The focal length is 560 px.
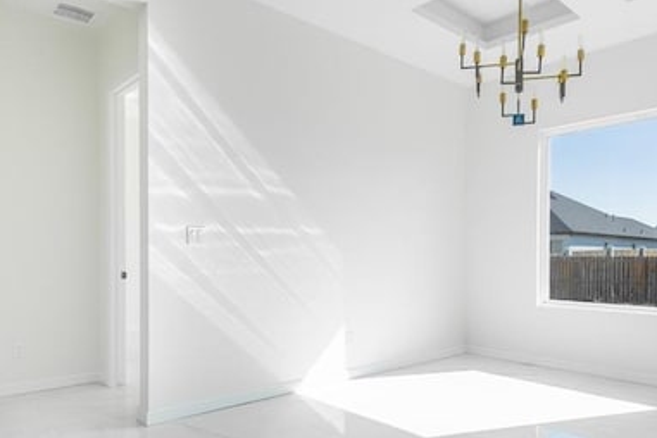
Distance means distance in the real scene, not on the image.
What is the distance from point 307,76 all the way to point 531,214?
8.16 ft

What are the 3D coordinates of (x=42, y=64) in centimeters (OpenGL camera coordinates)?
(-215, 115, -457)

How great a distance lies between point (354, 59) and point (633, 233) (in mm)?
2887

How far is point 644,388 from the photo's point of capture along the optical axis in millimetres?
4115

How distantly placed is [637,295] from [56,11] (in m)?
5.13

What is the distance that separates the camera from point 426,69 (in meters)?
5.46

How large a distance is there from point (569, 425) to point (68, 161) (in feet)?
13.7

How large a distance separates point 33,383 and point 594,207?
491 cm

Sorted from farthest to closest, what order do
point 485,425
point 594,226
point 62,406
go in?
point 594,226
point 62,406
point 485,425

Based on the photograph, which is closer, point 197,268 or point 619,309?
point 197,268

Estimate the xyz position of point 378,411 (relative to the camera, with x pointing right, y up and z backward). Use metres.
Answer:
(0.34, -1.31, -3.70)

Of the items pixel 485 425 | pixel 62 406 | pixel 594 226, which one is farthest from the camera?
pixel 594 226

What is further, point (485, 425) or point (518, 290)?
point (518, 290)

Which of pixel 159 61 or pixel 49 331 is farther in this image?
pixel 49 331

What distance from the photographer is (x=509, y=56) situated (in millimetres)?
5057

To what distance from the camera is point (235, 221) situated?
395cm

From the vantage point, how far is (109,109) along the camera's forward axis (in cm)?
470

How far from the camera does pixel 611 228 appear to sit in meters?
4.88

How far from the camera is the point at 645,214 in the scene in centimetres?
463

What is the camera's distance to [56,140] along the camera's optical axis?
462cm

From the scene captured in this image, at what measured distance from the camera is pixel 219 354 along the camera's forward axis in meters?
3.83

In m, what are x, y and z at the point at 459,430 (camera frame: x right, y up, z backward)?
(0.80, -1.29, -3.25)

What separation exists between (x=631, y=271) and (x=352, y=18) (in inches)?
126
